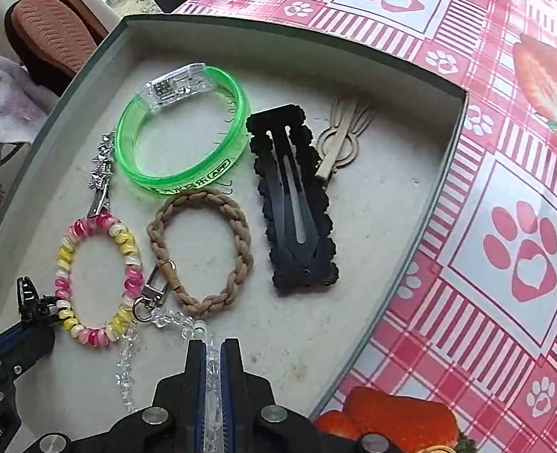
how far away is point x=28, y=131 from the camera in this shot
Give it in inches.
13.6 inches
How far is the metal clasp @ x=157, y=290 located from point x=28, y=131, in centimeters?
38.0 centimeters
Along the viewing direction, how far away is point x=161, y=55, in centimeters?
19.8 centimeters
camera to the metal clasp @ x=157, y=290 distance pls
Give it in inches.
5.8 inches
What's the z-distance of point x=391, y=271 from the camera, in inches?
5.3 inches
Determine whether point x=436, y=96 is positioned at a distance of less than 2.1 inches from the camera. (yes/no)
No
